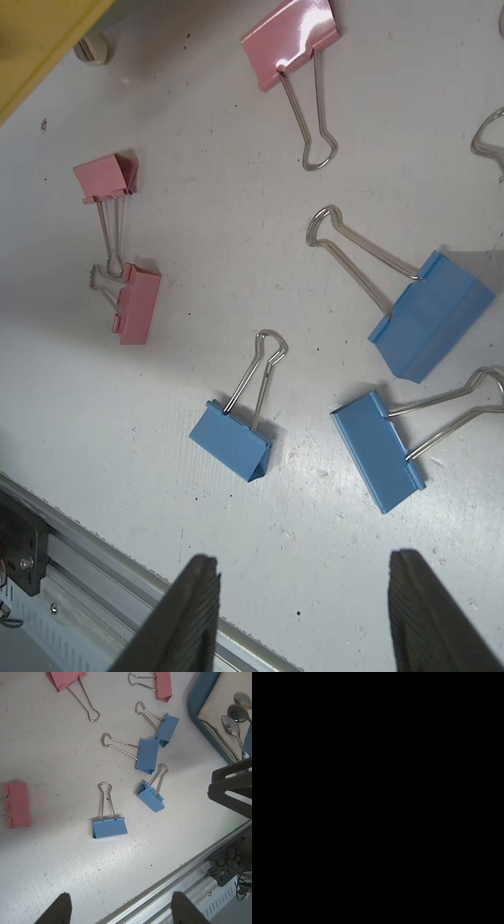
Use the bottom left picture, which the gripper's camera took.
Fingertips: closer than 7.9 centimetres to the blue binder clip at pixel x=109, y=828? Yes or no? No.
